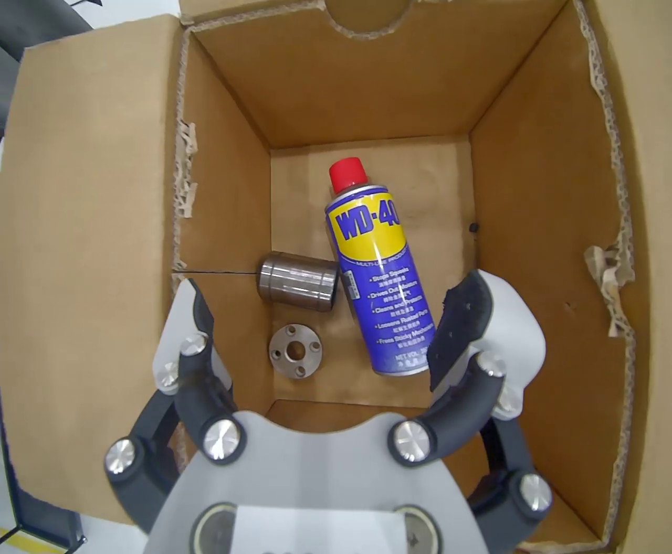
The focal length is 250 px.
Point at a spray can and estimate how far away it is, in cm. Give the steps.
Pixel: (379, 272)
Edge pixels: (341, 160), (412, 374)
Apparent size = sqrt((412 - 341)^2 + (374 - 160)^2) = 225 px
Real size ≈ 19.6 cm
Depth = focal length * real size / apparent size = 250 * 19.6 / 225 = 21.8 cm
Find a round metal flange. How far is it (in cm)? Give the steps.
Pixel: (295, 349)
Edge pixels: (295, 324), (295, 378)
Apparent size = 378 - 324 = 54 px
Real size ≈ 5.6 cm
Depth = focal length * real size / apparent size = 250 * 5.6 / 54 = 25.9 cm
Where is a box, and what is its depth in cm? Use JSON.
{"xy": [486, 112], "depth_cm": 21.7}
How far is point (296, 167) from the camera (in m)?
0.281
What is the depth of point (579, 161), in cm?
12.3
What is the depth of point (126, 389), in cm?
12.9
